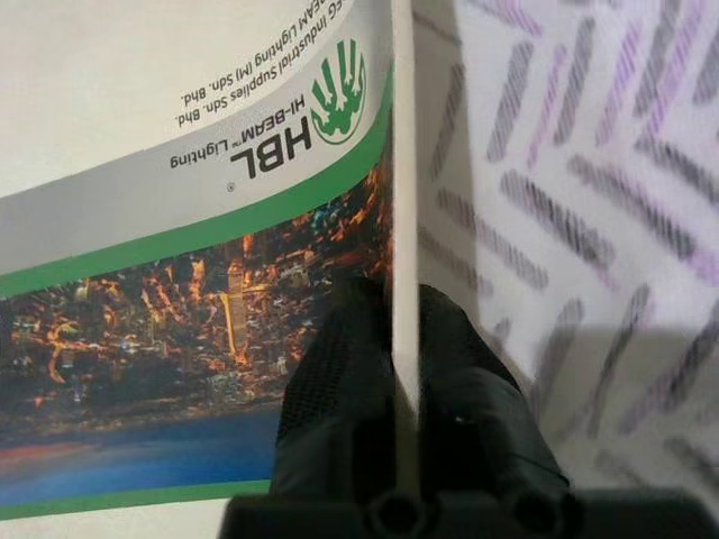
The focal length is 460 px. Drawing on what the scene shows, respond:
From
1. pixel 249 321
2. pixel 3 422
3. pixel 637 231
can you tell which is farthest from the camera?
pixel 3 422

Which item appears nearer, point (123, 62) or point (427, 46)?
point (427, 46)

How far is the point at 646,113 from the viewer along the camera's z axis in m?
0.102

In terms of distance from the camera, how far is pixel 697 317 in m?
0.095

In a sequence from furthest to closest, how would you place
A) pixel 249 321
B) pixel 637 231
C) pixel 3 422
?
pixel 3 422
pixel 249 321
pixel 637 231

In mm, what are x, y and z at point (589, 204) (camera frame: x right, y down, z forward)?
(53, -14, 105)

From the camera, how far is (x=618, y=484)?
0.096 m

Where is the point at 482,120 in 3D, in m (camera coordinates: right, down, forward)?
(0.031, -0.037, 0.114)

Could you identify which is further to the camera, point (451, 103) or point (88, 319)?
point (88, 319)

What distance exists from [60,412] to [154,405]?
0.132ft

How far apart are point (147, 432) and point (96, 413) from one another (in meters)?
0.021

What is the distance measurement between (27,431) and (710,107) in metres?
0.219

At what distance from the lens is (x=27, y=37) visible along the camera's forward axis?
0.167 m

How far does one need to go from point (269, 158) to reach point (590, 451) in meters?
0.105

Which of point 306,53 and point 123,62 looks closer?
point 306,53

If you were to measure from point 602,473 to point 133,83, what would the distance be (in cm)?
17.0

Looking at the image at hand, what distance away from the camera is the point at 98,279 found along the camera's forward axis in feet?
0.472

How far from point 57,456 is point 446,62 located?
0.175m

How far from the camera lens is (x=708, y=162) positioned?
9.7 cm

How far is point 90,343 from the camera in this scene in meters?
0.145

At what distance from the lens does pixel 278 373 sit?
0.122m

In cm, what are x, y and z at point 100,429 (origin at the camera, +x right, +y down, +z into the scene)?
(-8.4, 5.3, 14.6)

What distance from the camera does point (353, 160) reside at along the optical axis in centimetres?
11.5
